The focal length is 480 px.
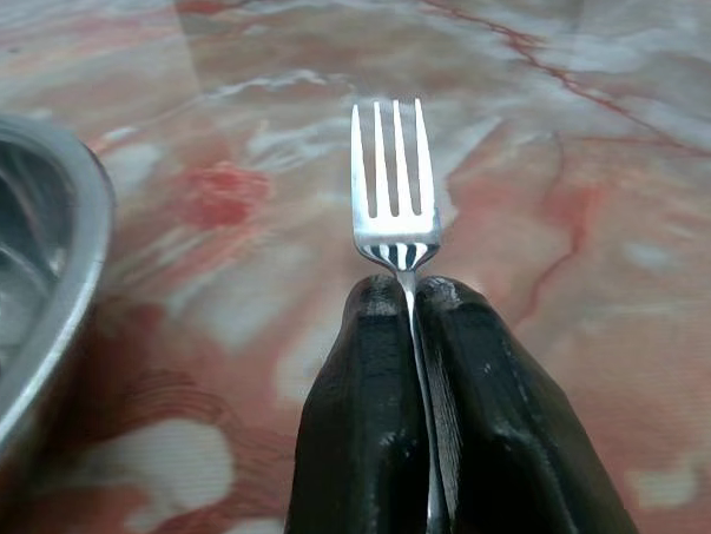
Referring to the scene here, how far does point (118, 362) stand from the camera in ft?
0.406

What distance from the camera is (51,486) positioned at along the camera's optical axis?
0.102 m

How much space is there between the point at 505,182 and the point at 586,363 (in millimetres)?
77

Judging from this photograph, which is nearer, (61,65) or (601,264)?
(601,264)

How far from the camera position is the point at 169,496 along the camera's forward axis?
3.89 inches

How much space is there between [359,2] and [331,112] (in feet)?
0.598

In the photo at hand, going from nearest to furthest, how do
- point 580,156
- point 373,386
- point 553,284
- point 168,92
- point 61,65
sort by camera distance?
point 373,386, point 553,284, point 580,156, point 168,92, point 61,65

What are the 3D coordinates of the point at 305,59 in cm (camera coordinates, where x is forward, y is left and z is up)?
(27.1, 2.9, 12.1)

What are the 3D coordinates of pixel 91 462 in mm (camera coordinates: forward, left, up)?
(105, 58, -43)

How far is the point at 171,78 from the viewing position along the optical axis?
26.6cm

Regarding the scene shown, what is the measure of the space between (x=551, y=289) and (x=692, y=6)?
291mm

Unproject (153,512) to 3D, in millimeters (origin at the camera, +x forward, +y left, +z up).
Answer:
(97, 41, -50)

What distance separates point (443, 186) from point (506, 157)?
32mm

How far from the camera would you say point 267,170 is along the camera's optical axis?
0.610ft

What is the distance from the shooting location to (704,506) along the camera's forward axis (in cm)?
9.0

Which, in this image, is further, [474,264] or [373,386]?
[474,264]

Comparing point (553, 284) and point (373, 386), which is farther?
point (553, 284)

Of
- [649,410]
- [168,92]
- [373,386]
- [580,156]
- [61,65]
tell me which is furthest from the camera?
[61,65]

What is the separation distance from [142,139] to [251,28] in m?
0.155

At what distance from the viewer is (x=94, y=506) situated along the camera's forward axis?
0.099m

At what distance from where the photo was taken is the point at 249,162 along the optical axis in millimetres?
191

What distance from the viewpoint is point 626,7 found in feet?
0.997
